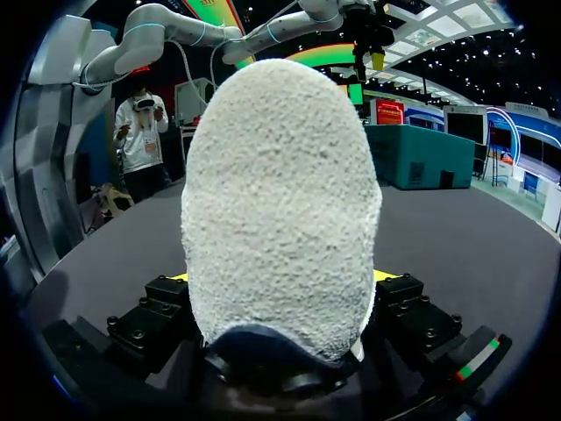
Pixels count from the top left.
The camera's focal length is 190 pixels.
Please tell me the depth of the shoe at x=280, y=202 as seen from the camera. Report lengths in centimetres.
5.0 centimeters
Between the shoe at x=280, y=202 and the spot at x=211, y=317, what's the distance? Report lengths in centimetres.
4.4 centimeters
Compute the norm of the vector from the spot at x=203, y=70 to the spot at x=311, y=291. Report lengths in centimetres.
603.4 centimeters
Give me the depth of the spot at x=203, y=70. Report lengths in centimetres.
406.1 centimeters
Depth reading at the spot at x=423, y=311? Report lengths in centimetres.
4.7 centimeters
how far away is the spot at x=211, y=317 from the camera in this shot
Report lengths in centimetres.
5.0 centimeters
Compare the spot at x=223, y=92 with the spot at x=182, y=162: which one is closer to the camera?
the spot at x=223, y=92
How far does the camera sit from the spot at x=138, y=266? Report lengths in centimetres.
14.9 centimeters
